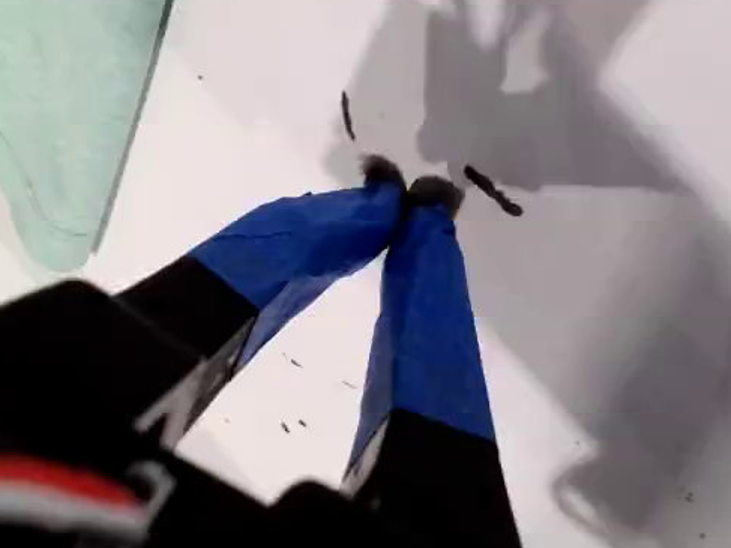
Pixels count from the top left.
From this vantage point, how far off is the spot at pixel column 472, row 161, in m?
0.155 metres
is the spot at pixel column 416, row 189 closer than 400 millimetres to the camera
yes
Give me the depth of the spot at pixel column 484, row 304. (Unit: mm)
171 millimetres
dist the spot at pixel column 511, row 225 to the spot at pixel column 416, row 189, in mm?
24 millimetres
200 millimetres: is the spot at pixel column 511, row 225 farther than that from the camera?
no
